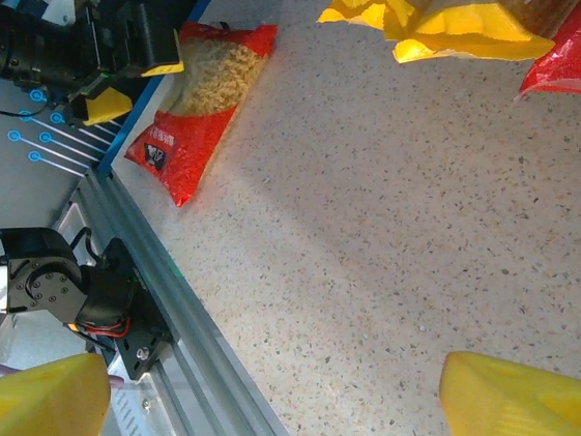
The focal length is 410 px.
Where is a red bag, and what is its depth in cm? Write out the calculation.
Location: (223, 58)
Edges: (153, 173), (232, 30)
Apparent size = √((232 − 153)² + (173 − 30)²) = 163 px
True size ≈ 19.3 cm
Depth = focal length × true size ÷ apparent size = 410 × 19.3 ÷ 163 = 48.5 cm
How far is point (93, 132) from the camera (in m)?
0.683
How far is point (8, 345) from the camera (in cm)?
70.2
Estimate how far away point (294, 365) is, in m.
0.322
